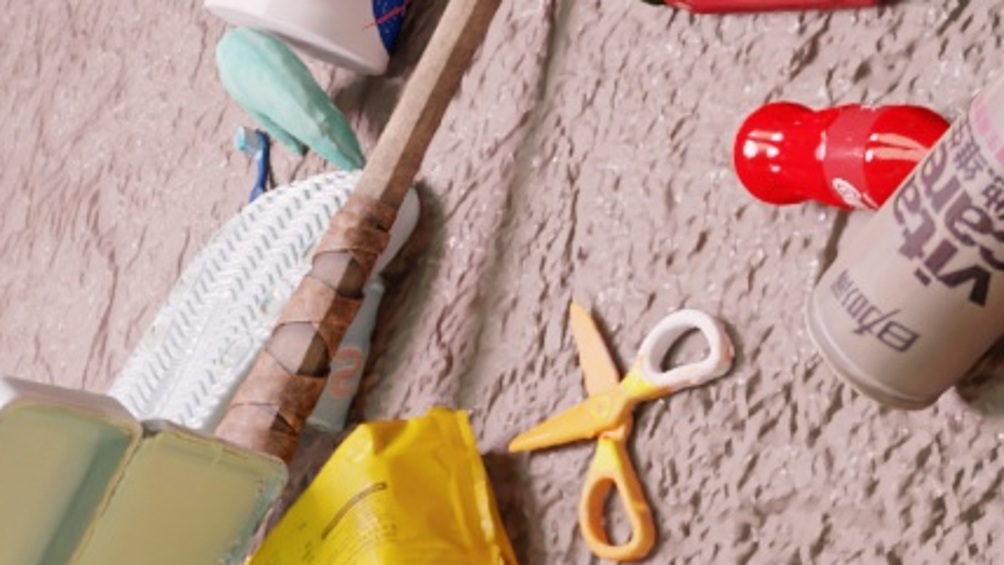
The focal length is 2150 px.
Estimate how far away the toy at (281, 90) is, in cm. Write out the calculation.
Edge pixels: (222, 35), (357, 170)
Actual size ≈ 9.3 cm
Size in pixels = √((357 - 222)² + (170 - 35)²) = 191 px
Depth = focal length × actual size / size in pixels = 2150 × 9.3 / 191 = 104.7 cm
